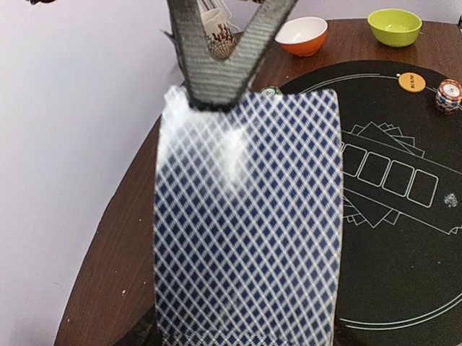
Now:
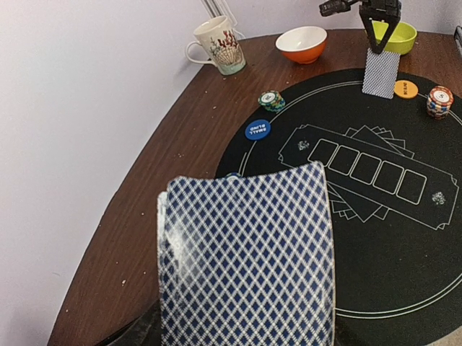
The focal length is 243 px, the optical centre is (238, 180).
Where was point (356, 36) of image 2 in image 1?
[358, 26]
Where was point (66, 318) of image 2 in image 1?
[68, 328]
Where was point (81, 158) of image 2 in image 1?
[74, 164]
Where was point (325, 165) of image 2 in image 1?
hidden
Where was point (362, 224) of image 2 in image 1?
[372, 230]
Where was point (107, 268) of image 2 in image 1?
[106, 277]
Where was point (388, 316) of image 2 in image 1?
[397, 326]
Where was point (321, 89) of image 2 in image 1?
[323, 83]
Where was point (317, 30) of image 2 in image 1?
[316, 21]
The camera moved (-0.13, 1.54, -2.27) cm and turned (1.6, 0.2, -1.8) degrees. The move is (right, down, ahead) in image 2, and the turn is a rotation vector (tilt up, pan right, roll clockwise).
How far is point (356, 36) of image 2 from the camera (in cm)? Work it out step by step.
In image 1: (358, 26)
Lens distortion: too large to triangulate
Estimated depth ≈ 48.0 cm
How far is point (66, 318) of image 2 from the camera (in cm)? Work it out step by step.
In image 1: (68, 328)
Lens distortion: too large to triangulate
Estimated depth ≈ 39.3 cm
